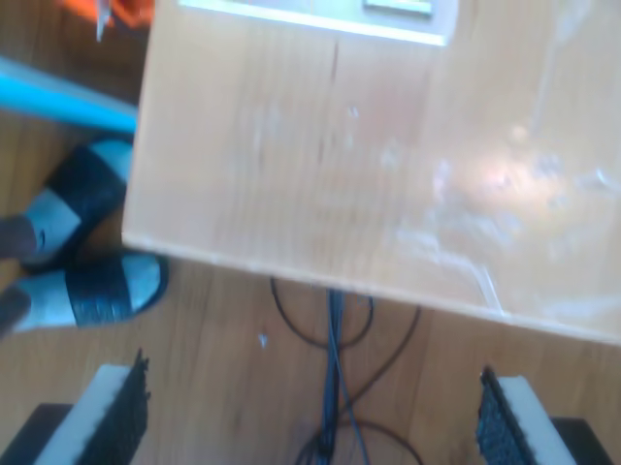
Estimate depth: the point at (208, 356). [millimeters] 890 mm.
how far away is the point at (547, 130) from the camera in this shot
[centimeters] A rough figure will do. The camera is 26 cm from the point at (547, 130).
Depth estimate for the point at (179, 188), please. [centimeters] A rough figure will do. Depth: 28 cm.
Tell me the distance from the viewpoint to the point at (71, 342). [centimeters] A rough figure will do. Approximately 90 cm.
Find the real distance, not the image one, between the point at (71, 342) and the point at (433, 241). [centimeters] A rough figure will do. approx 78 cm
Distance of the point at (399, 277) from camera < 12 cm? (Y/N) N.
